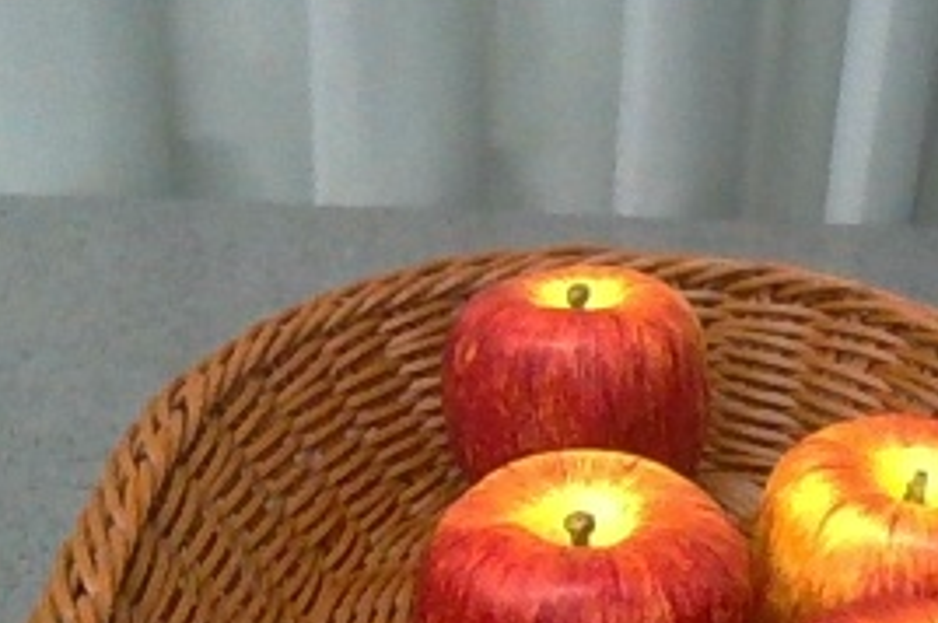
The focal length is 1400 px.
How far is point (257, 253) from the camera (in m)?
0.60
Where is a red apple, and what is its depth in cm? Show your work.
Location: (572, 358)
Opposite edges: (442, 373), (704, 369)
Apparent span = √((704 - 442)² + (373 - 369)²) = 262 px
Physical span ≈ 6.7 cm
Distance from the camera = focal length × physical span / apparent span = 1400 × 6.7 / 262 = 35.8 cm
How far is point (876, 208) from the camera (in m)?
0.66
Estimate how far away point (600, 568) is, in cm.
26.6
